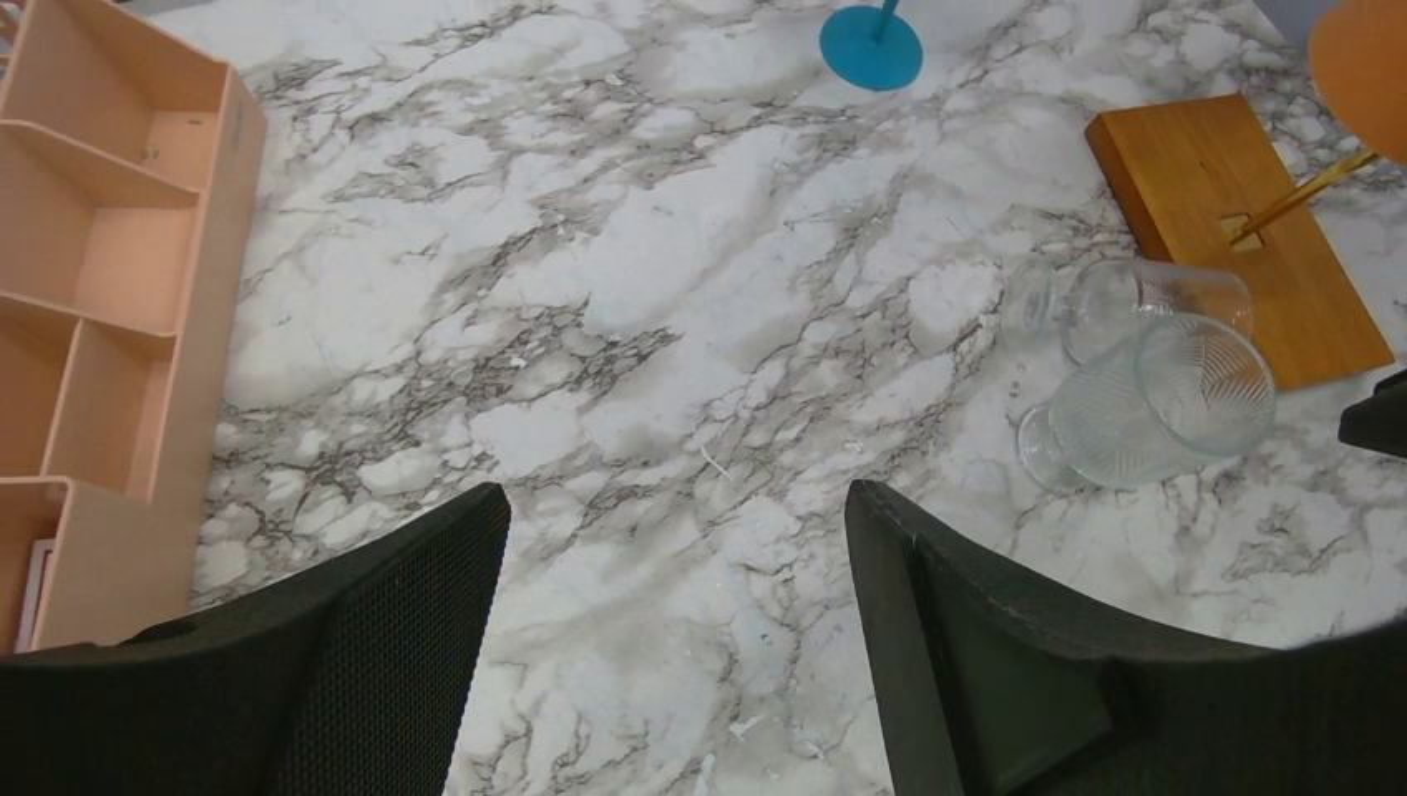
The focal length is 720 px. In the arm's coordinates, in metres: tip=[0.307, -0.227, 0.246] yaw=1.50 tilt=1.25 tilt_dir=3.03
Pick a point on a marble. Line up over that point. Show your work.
Marble: pixel (632, 256)
Spot straight below the gripper: (638, 610)
Offset right in the picture ≈ -0.009 m
Offset up in the picture ≈ 0.203 m
Picture right, in the arm's axes = (cos(yaw), sin(yaw)) = (cos(1.50), sin(1.50)) = (0.071, 0.997)
Picture up, in the arm's axes = (-sin(yaw), cos(yaw)) = (-0.997, 0.071)
Move = offset right × picture right + offset up × picture up = -0.009 × (0.071, 0.997) + 0.203 × (-0.997, 0.071) = (-0.203, 0.005) m
Goal = tip + move = (0.307, -0.227) + (-0.203, 0.005) = (0.104, -0.222) m
Distance to move = √((-0.203)² + 0.005²) = 0.203 m
Already lined up (within 0.02 m)? 0.203 ≥ 0.02, so no
